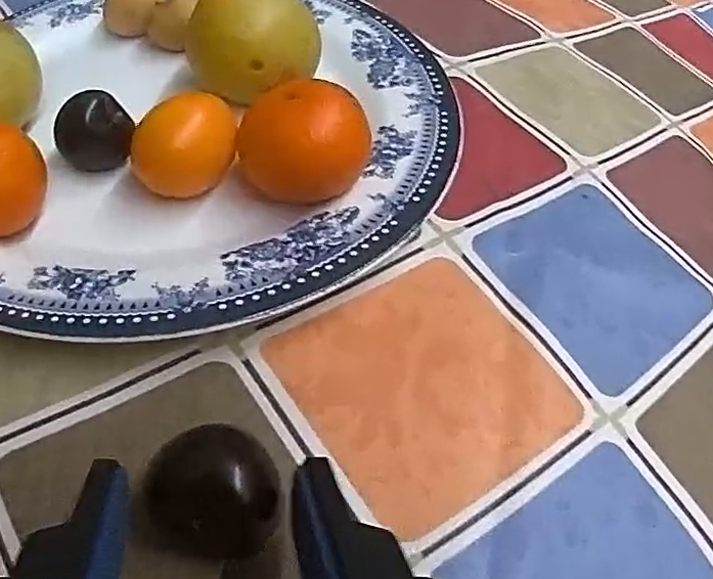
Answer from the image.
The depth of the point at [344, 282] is 0.164 m.
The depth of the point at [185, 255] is 0.175 m.
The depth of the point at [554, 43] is 0.294 m.
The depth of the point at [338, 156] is 0.177 m.
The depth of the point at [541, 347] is 0.177 m.
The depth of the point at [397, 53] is 0.243 m.
